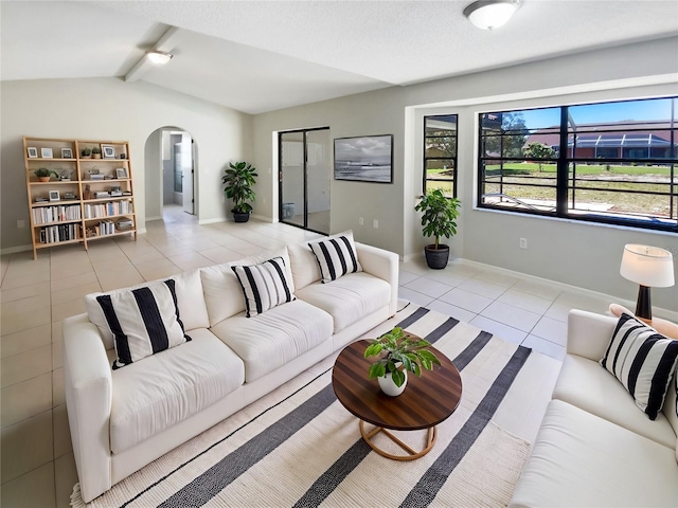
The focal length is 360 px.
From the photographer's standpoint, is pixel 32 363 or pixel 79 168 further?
pixel 79 168

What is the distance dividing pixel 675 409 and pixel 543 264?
300 centimetres

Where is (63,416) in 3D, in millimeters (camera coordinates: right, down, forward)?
(-1669, 983, 2172)

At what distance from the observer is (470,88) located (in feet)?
13.5

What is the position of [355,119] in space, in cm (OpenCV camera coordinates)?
(26, -213, 567)

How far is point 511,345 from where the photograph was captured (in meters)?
2.96

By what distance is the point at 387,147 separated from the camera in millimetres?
5207

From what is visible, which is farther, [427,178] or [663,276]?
[427,178]

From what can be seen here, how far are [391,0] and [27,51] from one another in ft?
13.8

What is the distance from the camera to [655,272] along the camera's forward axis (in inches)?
98.3

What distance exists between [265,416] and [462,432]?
3.79 ft

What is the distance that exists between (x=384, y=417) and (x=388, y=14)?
2.67 m

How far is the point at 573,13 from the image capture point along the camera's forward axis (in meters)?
2.48

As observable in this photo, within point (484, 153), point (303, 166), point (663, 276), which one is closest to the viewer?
point (663, 276)

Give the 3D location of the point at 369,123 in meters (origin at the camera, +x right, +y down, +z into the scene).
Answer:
(0.46, -1.98, 5.44)

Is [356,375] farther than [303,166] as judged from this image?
No

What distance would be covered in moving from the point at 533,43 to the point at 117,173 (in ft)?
21.7

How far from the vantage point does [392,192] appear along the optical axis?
17.3 ft

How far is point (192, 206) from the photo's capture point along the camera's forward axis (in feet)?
31.2

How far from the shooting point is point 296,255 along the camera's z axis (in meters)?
3.09

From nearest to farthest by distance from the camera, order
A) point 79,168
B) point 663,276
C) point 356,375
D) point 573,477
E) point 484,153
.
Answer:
1. point 573,477
2. point 356,375
3. point 663,276
4. point 484,153
5. point 79,168

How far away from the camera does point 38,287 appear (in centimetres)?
430

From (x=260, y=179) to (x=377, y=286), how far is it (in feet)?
19.5
